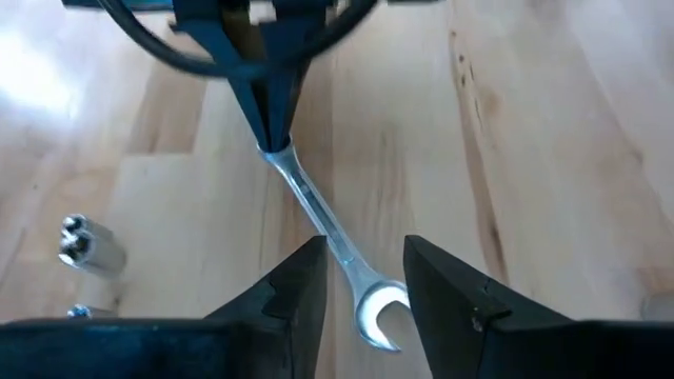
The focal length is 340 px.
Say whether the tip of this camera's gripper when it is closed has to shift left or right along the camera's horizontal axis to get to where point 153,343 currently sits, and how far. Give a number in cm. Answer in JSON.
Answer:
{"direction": "left", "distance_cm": 3.0}

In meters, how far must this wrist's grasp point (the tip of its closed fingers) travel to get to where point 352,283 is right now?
0.066

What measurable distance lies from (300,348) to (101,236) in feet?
0.519

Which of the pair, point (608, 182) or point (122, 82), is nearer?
point (608, 182)

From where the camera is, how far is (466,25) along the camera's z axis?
0.253 meters

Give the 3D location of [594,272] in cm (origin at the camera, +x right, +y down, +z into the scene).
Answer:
(12.7, 4.0, 16.8)

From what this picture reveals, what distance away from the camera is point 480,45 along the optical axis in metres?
0.243

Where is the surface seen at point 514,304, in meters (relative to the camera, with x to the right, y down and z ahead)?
(0.033, 0.021, 0.064)

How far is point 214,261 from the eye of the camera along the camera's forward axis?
0.178 metres

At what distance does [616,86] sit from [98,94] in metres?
0.351

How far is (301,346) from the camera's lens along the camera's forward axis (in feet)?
0.222

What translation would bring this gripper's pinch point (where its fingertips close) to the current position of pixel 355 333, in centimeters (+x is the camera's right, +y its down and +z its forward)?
(-0.2, 4.7, 5.0)

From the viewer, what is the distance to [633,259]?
170 mm

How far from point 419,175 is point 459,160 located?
0.086 feet

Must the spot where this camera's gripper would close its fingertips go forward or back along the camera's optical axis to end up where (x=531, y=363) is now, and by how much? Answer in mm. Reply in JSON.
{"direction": "back", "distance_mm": 61}

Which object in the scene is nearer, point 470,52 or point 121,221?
point 121,221

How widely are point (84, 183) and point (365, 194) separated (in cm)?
16.9

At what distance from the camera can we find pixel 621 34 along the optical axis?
0.794 ft

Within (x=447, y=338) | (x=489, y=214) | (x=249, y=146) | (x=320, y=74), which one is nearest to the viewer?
(x=447, y=338)

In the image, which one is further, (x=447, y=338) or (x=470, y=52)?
(x=470, y=52)

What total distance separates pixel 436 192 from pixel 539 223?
56 millimetres

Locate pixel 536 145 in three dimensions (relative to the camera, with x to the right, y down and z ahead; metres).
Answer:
(0.118, -0.028, 0.203)

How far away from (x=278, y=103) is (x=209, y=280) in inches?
3.93

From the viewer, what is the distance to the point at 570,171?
19.4 centimetres

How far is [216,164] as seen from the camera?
0.206 meters

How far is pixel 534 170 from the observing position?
19.5 centimetres

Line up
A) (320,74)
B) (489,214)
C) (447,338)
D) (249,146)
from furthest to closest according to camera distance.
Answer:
(320,74) > (249,146) > (489,214) > (447,338)
